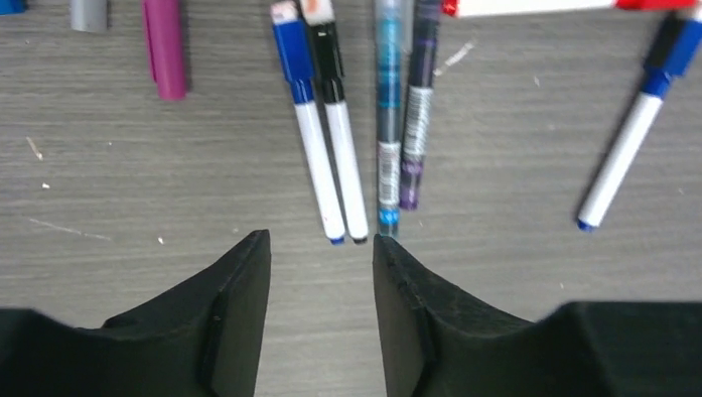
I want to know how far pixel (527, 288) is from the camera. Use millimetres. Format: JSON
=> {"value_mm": 251}
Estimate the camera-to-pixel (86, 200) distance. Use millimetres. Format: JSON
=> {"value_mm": 194}
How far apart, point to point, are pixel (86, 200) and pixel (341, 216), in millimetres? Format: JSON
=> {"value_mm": 119}
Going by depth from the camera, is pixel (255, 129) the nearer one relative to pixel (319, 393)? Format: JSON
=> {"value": true}
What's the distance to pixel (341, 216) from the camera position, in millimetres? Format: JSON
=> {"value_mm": 210}
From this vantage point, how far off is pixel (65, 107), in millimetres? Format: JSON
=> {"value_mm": 177}
